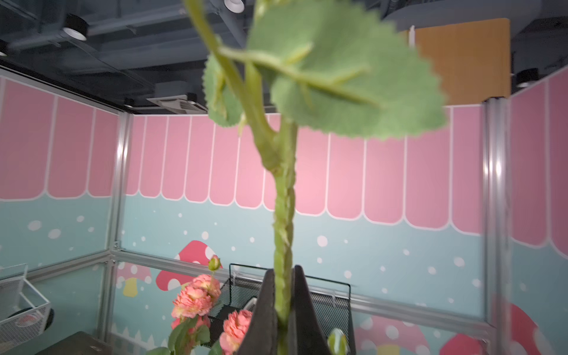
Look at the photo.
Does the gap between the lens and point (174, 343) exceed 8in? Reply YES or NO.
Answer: YES
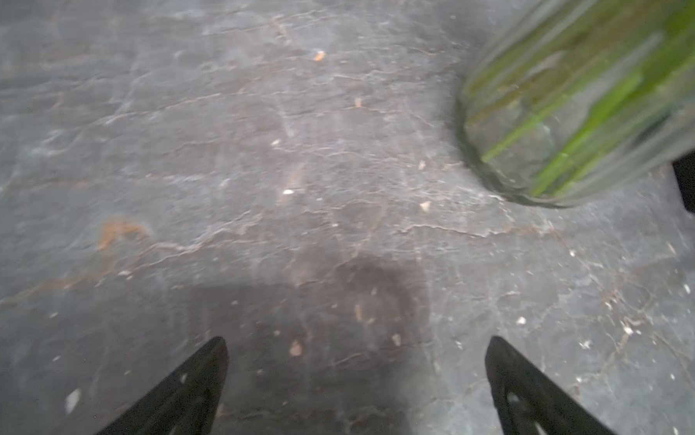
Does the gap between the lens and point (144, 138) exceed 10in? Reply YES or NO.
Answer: NO
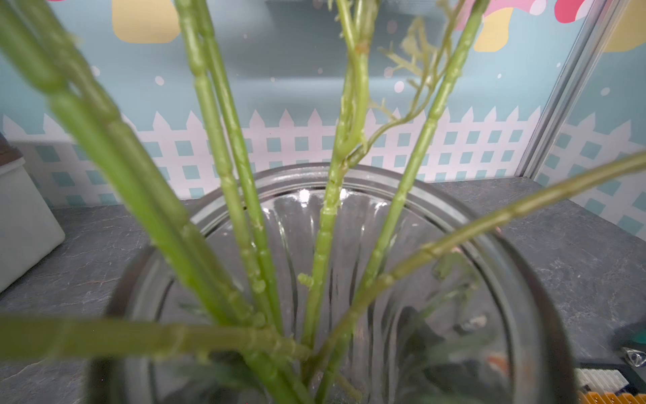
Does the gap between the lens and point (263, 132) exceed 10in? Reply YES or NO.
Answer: YES
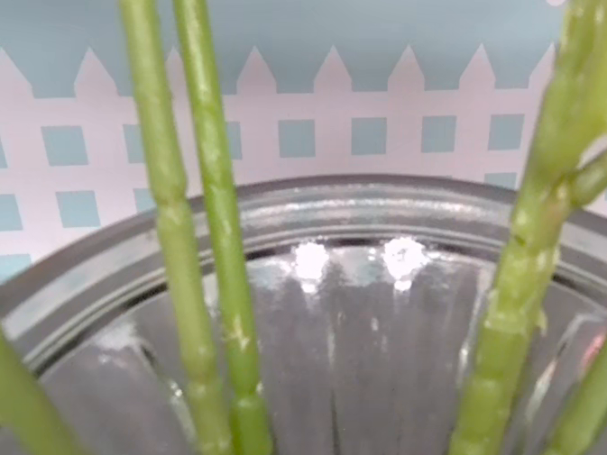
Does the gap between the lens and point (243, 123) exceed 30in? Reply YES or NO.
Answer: NO
